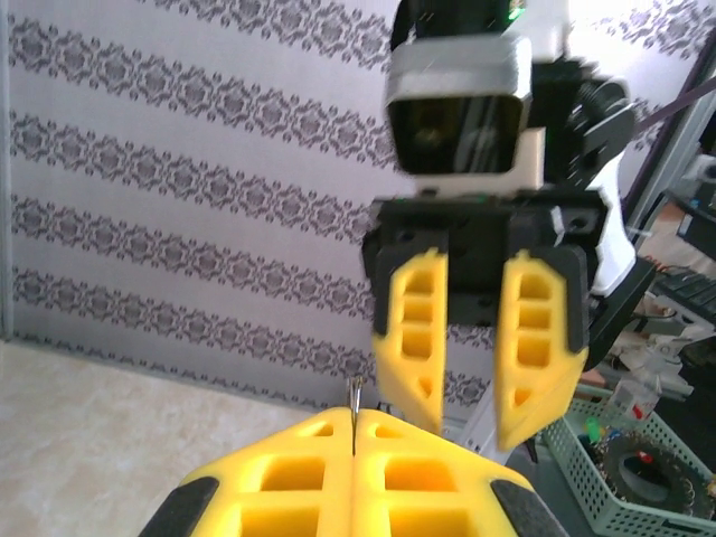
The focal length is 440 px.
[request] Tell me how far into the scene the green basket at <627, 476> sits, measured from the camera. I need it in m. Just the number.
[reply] 0.760
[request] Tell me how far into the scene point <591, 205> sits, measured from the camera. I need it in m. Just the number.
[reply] 0.181
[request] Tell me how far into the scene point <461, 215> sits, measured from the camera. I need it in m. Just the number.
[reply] 0.181
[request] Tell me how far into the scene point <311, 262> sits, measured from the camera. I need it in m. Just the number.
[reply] 0.760
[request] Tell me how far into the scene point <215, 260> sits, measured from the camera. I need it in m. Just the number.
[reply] 0.761
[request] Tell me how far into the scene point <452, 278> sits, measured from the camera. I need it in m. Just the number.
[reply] 0.203
